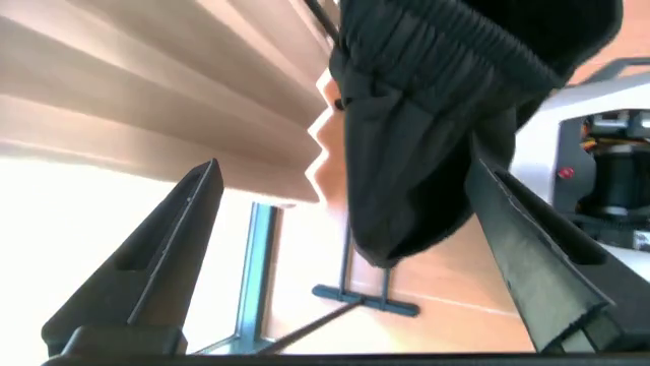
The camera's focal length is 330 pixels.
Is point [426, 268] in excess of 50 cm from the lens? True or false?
true
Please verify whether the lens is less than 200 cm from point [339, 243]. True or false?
true
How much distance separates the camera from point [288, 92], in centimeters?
111.9 cm
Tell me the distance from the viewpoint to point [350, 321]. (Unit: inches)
47.9 in
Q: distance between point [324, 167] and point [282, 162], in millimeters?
236 mm
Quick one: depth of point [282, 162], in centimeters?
116.4 cm
